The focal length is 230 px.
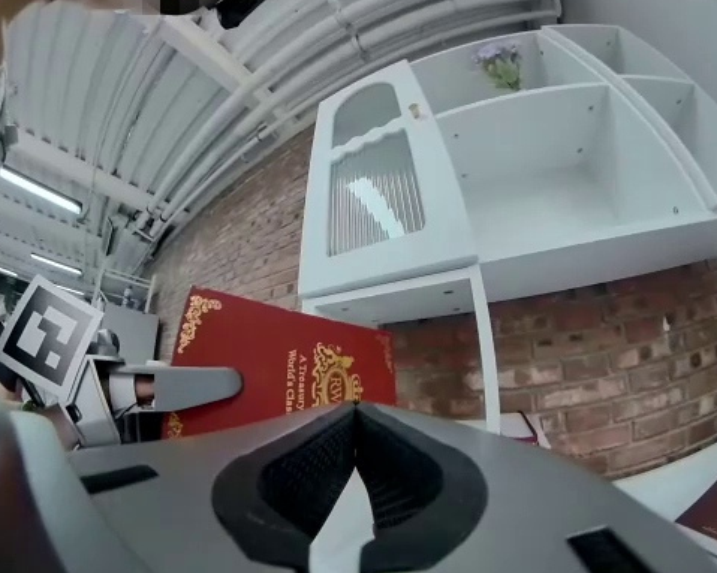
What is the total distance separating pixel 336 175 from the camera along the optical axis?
0.456 metres

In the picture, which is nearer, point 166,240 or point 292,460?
point 292,460

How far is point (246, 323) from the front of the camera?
199 mm

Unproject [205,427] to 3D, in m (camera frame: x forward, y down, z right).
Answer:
(0.142, 0.112, -0.122)

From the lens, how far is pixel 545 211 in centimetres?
44.4

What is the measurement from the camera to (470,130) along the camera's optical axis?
0.391 m

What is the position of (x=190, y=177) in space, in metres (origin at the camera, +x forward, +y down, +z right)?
(1.511, -0.914, -1.389)

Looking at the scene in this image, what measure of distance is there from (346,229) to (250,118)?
4.575 ft

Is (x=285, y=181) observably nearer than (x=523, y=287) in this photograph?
No

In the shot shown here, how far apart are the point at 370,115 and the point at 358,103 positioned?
0.101 metres

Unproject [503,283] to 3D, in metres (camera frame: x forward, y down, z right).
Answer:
(0.342, -0.006, 0.244)

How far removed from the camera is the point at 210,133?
1.195 metres

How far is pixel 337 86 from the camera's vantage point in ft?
3.360

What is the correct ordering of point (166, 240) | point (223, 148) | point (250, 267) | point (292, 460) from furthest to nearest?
point (166, 240)
point (223, 148)
point (250, 267)
point (292, 460)

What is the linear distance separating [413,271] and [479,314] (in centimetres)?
10.2

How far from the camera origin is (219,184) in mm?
1727

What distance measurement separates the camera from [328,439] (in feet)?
0.263

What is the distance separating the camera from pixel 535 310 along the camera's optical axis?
0.448m

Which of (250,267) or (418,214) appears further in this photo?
(250,267)

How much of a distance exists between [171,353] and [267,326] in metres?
1.893

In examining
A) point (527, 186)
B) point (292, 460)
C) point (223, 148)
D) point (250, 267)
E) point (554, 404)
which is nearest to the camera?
point (292, 460)

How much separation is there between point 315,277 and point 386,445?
12.94 inches

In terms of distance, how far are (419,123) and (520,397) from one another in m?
0.614
